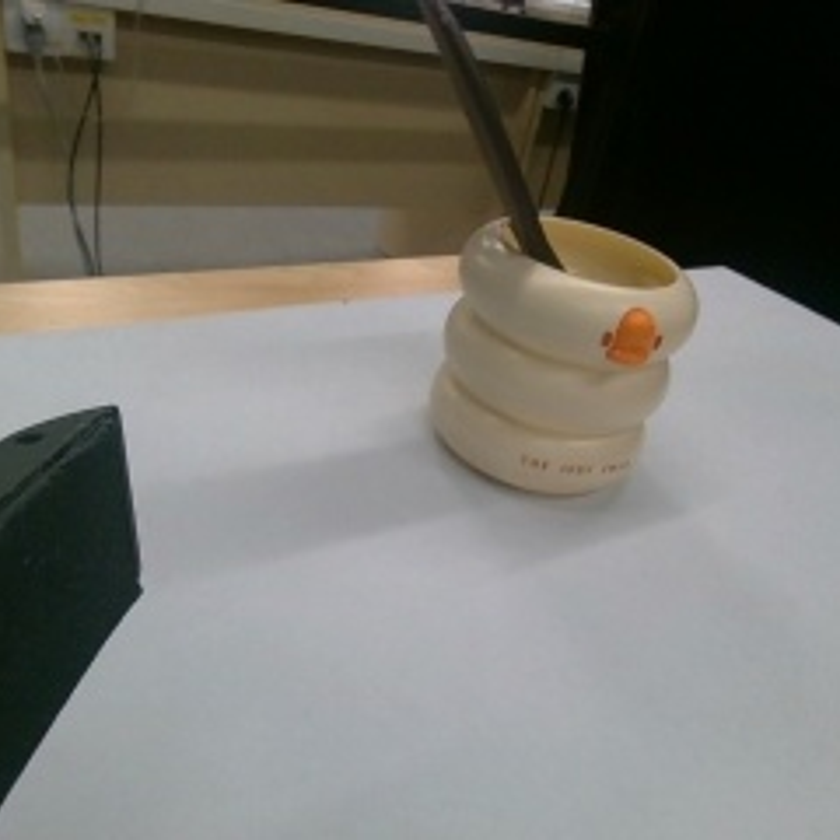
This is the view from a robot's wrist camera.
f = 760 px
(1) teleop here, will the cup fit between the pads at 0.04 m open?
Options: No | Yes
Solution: No
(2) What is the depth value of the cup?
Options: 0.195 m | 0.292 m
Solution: 0.292 m
